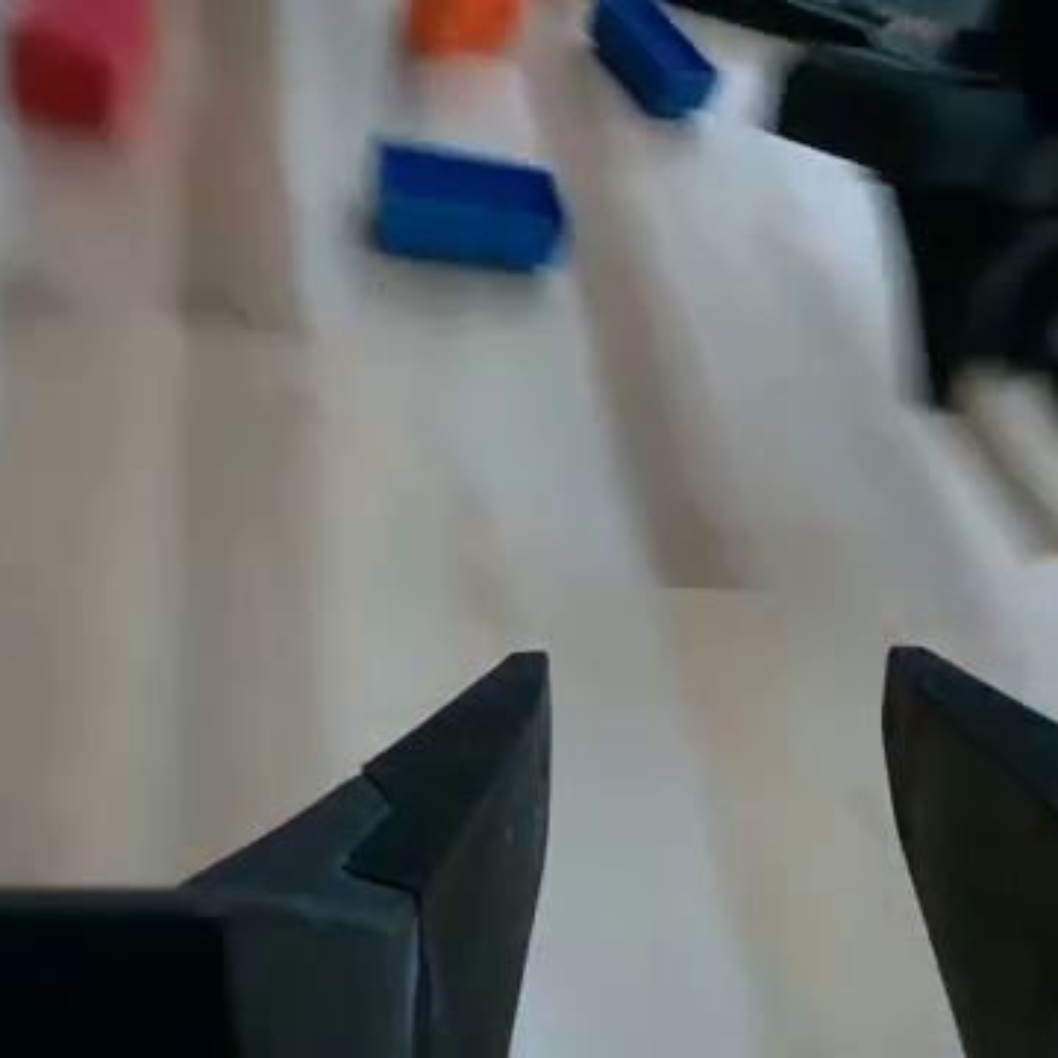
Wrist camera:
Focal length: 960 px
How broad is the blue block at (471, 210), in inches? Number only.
1.5
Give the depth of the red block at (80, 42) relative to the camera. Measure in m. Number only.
0.281
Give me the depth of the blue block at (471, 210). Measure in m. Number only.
0.315
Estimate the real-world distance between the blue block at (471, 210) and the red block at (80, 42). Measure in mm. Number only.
123
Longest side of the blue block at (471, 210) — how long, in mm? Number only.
64
